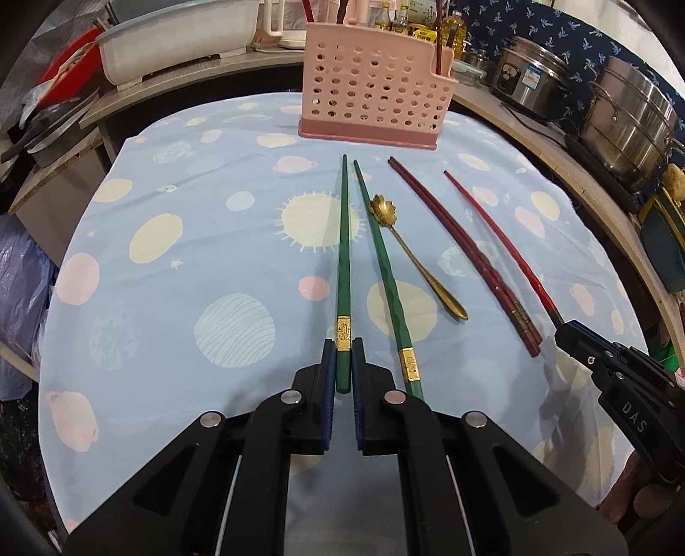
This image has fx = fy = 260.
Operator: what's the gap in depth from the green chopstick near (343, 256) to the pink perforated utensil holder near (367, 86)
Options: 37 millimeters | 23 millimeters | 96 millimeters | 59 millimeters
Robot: 59 millimeters
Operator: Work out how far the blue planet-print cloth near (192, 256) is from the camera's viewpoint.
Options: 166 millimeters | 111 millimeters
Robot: 166 millimeters
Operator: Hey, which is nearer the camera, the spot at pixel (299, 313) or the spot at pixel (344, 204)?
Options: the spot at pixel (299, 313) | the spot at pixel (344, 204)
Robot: the spot at pixel (299, 313)
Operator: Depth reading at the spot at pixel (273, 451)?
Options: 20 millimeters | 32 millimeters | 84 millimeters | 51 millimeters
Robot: 51 millimeters
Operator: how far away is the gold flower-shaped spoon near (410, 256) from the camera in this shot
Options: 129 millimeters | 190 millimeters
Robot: 190 millimeters
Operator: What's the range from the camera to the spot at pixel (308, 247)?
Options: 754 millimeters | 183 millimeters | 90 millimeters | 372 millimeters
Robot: 183 millimeters
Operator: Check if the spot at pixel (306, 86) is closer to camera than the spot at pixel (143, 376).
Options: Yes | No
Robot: No
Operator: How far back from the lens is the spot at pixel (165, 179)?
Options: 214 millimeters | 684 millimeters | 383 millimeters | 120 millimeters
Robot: 214 millimeters
